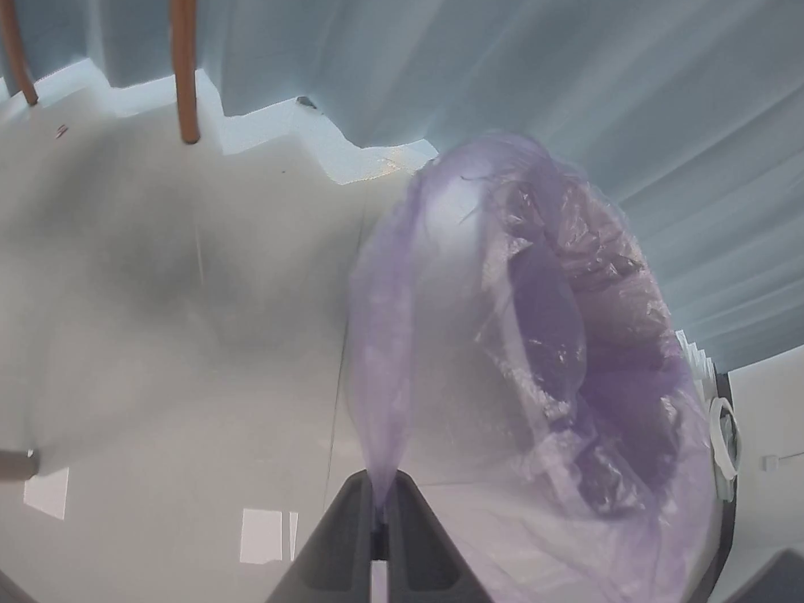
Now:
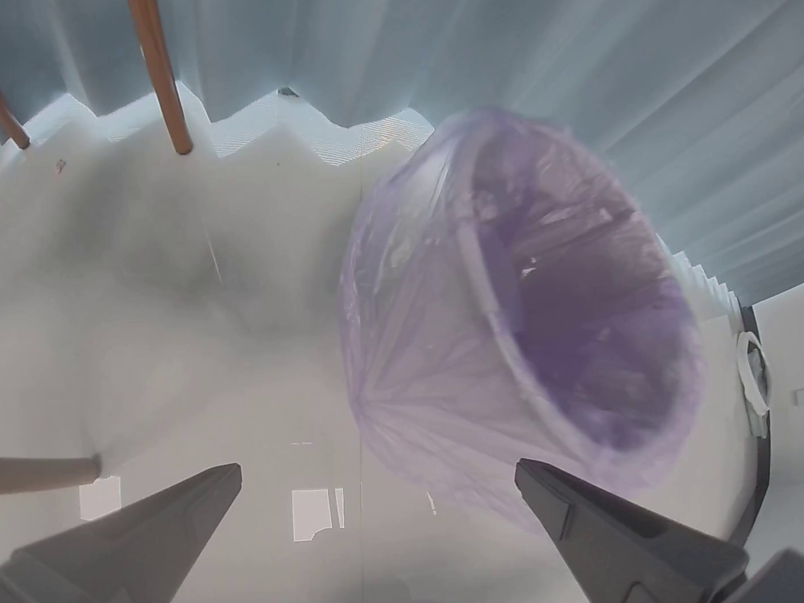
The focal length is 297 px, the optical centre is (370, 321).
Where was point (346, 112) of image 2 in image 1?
[362, 132]
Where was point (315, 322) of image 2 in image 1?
[295, 342]
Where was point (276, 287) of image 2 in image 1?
[259, 299]
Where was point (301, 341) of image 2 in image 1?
[277, 360]
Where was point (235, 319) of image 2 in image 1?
[210, 326]
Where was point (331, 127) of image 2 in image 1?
[344, 144]
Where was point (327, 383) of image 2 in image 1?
[297, 409]
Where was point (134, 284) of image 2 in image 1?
[111, 269]
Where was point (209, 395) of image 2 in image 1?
[169, 403]
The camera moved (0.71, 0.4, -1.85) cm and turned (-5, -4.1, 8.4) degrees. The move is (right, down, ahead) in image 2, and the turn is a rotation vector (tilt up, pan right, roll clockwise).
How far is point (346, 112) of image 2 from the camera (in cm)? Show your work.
In image 1: (362, 132)
Lens distortion: too large to triangulate
Depth ≈ 35.0 cm
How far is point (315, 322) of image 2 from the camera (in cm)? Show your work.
In image 1: (295, 342)
Lens distortion: small
With the camera's turn undone = (295, 342) rotated by (5, 4.1, -8.4) degrees = (319, 325)
Disparity in x = 319 - 315 = 4 px, too small to triangulate
Depth ≈ 33.8 cm
